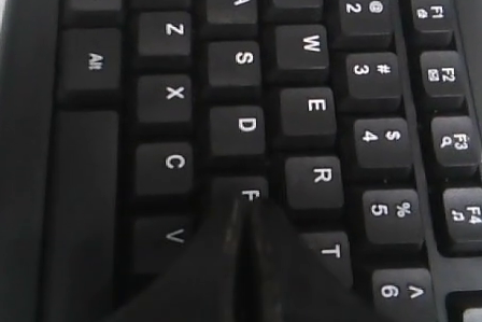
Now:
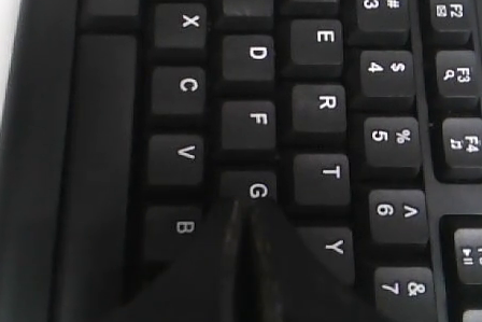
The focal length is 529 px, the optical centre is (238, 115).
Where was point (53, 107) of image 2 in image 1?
[29, 191]
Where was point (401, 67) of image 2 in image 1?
[396, 135]
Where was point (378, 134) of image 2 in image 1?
[376, 208]
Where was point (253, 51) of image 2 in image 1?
[242, 123]
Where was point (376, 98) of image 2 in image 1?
[372, 169]
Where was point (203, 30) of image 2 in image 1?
[189, 102]
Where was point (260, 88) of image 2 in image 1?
[251, 162]
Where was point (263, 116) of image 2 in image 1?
[255, 193]
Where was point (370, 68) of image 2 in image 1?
[364, 137]
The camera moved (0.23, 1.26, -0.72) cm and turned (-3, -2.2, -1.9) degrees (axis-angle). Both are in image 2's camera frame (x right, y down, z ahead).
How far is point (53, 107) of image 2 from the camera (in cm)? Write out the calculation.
Match in image 1: (29, 191)
Lens distortion: small
With the camera's turn undone = (29, 191) rotated by (3, 2.2, 1.9) degrees = (51, 156)
Shift in y = 156 - 107 = 49 px
Pixels from centre = 156 - 115 = 41 px
Depth = (focal length * move down - pixels from centre * move ahead) / shift = (529 * 1.26 - 41 * (-0.72)) / 49 = (666.54 - (-29.52)) / 49 = 696.06 / 49 = 14.2 cm
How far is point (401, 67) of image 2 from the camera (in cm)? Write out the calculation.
Match in image 1: (396, 135)
Lens distortion: small
With the camera's turn undone = (396, 135) rotated by (3, 2.2, 1.9) degrees = (418, 113)
Shift in y = 113 - 67 = 46 px
Pixels from centre = 113 - 115 = -2 px
Depth = (focal length * move down - pixels from centre * move ahead) / shift = (529 * 1.26 - (-2) * (-0.72)) / 46 = (666.54 - 1.44) / 46 = 665.1 / 46 = 14.5 cm
